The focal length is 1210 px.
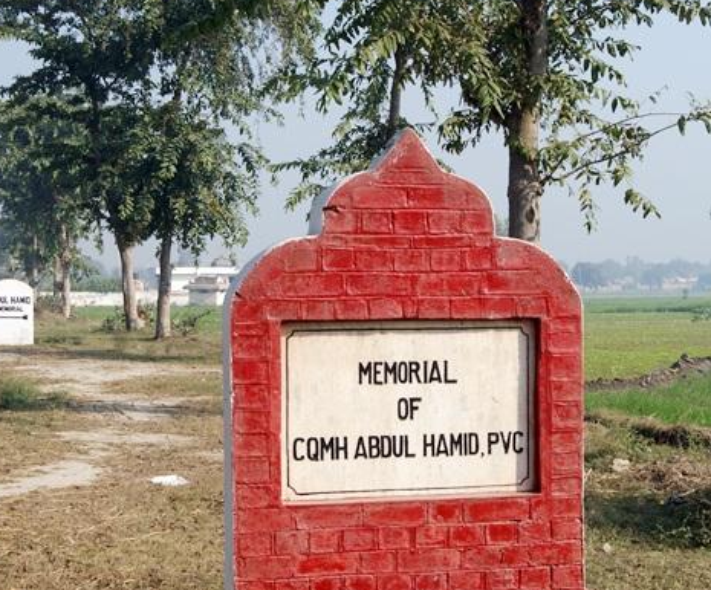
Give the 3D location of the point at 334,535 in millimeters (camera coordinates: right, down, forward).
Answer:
(-83, 928, 4645)

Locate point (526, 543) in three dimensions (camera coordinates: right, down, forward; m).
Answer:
(0.68, 0.99, 4.84)

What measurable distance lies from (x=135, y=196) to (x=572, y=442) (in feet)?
80.1

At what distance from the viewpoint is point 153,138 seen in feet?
92.3

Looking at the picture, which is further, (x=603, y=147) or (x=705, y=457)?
(x=705, y=457)

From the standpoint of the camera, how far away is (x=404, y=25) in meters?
9.34

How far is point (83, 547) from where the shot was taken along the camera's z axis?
8.04 meters

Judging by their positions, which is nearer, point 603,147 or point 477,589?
point 477,589

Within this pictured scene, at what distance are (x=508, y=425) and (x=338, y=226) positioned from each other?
1063mm

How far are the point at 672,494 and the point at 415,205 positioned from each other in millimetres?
5868

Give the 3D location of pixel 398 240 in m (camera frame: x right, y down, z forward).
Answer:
(0.17, -0.21, 4.75)

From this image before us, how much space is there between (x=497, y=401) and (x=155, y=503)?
5408 mm

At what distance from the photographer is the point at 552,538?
4870 millimetres

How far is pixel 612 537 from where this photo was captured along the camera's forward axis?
860 cm

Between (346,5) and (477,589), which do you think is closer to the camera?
(477,589)

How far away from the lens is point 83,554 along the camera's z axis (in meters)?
7.86

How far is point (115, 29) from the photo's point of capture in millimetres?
29606

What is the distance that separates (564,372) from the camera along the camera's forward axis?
489 centimetres

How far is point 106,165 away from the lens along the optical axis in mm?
28455

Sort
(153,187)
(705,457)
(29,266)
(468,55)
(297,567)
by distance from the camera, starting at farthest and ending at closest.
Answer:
(29,266) → (153,187) → (705,457) → (468,55) → (297,567)

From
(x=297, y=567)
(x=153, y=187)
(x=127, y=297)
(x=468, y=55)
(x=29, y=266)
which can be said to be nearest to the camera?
(x=297, y=567)

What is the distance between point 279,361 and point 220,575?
309 centimetres

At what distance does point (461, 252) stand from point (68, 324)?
4483 cm
